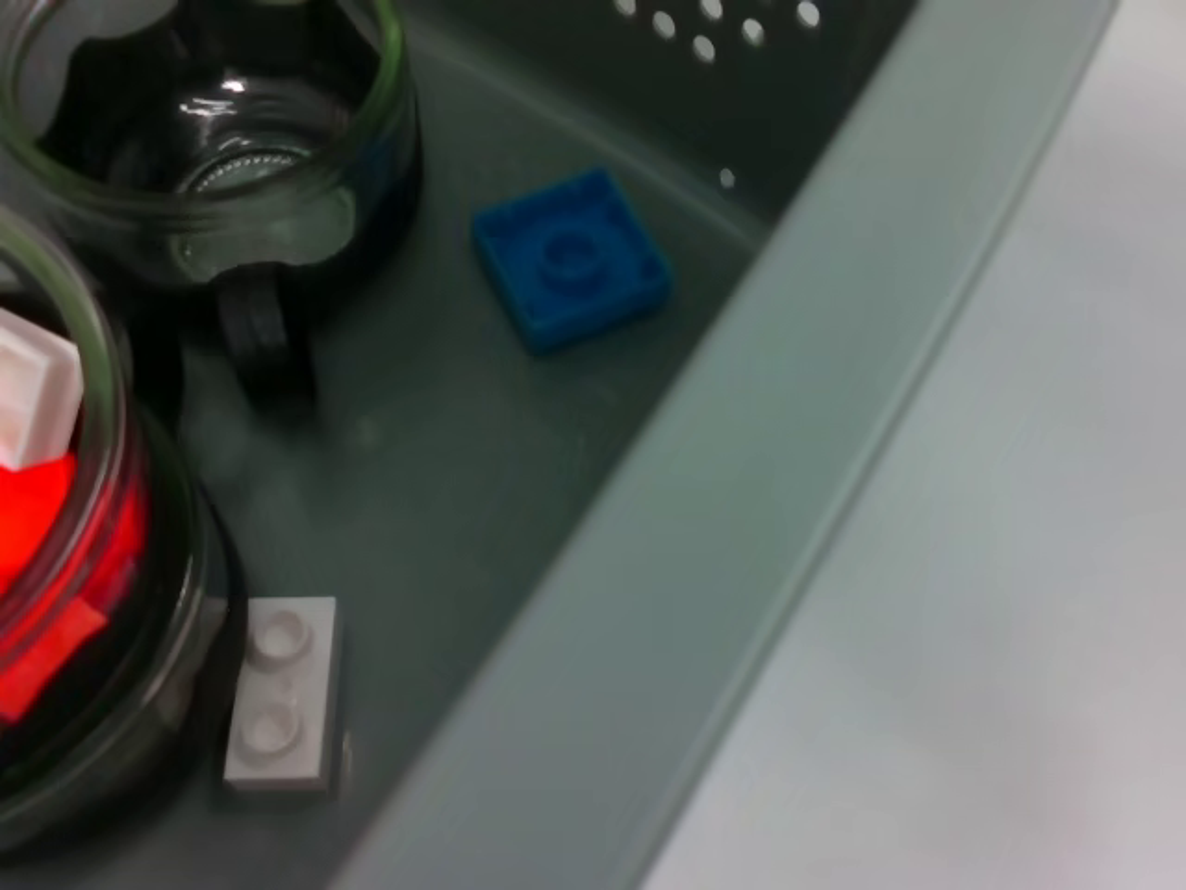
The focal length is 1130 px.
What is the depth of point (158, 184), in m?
0.24
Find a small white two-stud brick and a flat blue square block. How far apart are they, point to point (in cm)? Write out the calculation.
Small white two-stud brick: at (284, 692), depth ≈ 19.3 cm
Flat blue square block: at (569, 256), depth ≈ 23.7 cm
Offset across the image ≈ 9.5 cm
Depth offset = 23.7 - 19.3 = 4.4 cm
Total distance = √(offset across the image² + depth offset²) = √(9.5² + 4.4²) = 10.5 cm
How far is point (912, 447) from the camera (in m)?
0.23
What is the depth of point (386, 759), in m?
0.20
